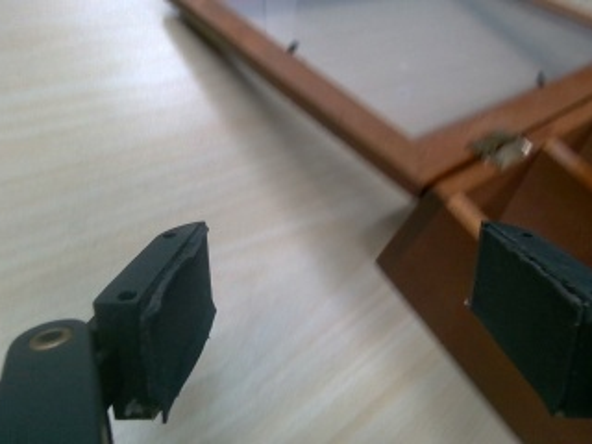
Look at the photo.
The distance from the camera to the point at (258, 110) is 20.4 cm.
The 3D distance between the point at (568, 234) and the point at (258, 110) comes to 15.0 cm.
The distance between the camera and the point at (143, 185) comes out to 16.5 cm.
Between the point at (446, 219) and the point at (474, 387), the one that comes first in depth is the point at (446, 219).
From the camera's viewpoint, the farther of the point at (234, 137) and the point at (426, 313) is the point at (234, 137).
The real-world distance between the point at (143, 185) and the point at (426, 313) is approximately 12.4 cm.
